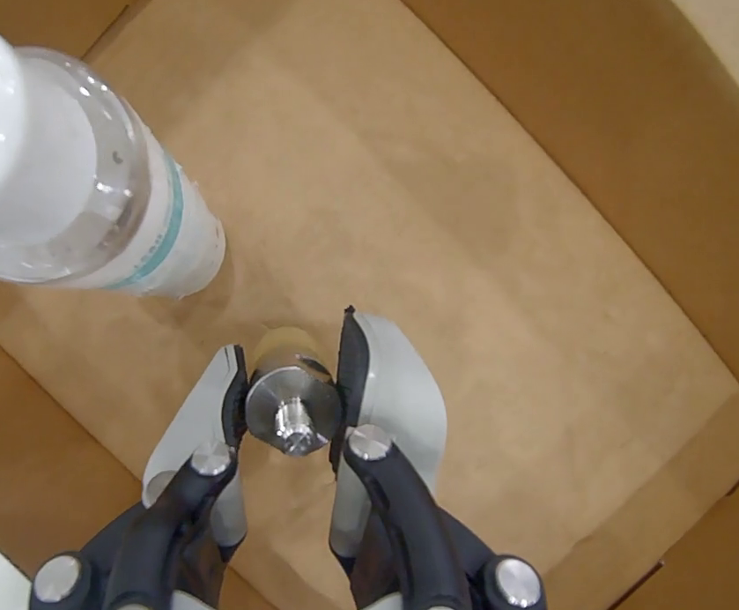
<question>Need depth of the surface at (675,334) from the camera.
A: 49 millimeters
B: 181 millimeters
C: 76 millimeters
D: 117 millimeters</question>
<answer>B</answer>
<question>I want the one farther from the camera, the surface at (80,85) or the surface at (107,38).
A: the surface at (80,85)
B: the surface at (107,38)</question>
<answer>B</answer>
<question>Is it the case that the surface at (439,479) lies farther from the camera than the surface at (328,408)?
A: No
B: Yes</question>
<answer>B</answer>
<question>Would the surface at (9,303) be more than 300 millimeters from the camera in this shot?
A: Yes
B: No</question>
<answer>B</answer>
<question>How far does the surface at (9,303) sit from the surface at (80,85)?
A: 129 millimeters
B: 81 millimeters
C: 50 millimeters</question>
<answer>A</answer>
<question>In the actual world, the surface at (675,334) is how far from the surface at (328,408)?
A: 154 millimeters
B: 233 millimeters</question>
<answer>A</answer>
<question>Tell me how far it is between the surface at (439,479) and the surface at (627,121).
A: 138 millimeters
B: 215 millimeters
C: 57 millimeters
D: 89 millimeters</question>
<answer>A</answer>
